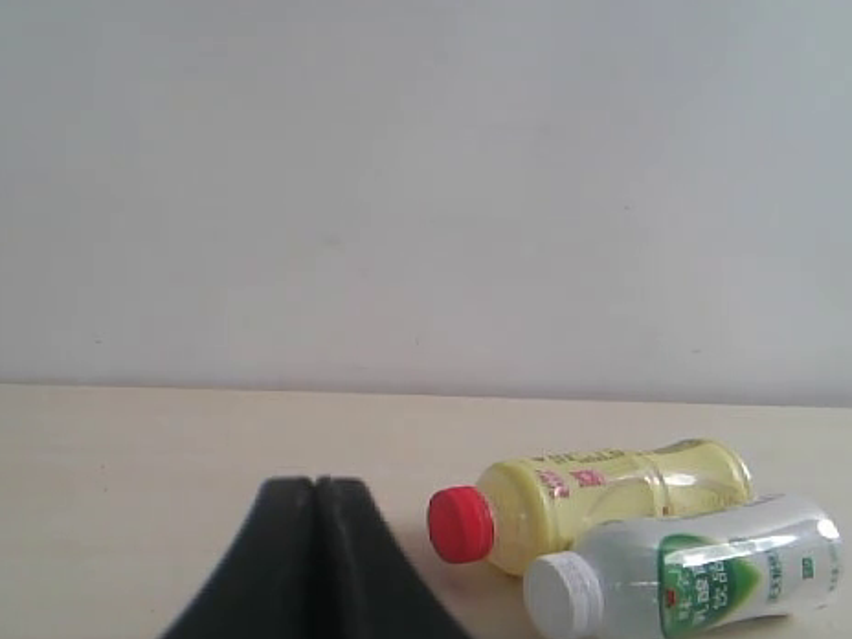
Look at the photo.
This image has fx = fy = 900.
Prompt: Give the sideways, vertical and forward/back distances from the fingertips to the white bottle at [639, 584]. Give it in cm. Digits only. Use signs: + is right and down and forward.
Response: [15.5, 20.7, 26.1]

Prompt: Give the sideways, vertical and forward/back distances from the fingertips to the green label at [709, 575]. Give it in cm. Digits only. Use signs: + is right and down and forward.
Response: [19.3, 21.0, 27.2]

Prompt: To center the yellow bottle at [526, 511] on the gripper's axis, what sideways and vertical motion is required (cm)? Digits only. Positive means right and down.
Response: [11.4, 20.4]

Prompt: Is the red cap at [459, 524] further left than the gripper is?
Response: No.

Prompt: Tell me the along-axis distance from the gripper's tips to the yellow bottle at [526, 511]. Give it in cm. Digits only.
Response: 31.8

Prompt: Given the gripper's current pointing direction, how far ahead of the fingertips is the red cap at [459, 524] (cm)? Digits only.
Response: 31.7

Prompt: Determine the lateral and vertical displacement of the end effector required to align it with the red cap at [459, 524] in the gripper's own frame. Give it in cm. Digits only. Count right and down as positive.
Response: [7.8, 21.2]

